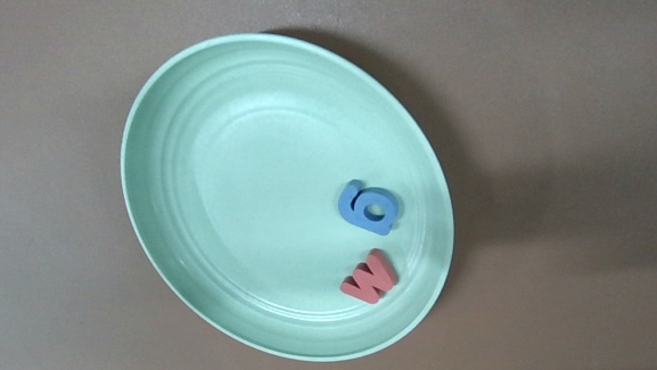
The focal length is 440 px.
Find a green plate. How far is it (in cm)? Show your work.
Position in the image: (251, 131)
Edges: (159, 69), (415, 325)
Apparent size = sqrt((415 - 159)^2 + (325 - 69)^2) = 362 px
Actual size ≈ 19.2 cm
Distance from the camera = focal length * actual size / apparent size = 440 * 19.2 / 362 = 23.3 cm
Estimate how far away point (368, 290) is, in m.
0.268
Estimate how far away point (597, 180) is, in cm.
21.1
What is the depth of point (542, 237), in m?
0.233
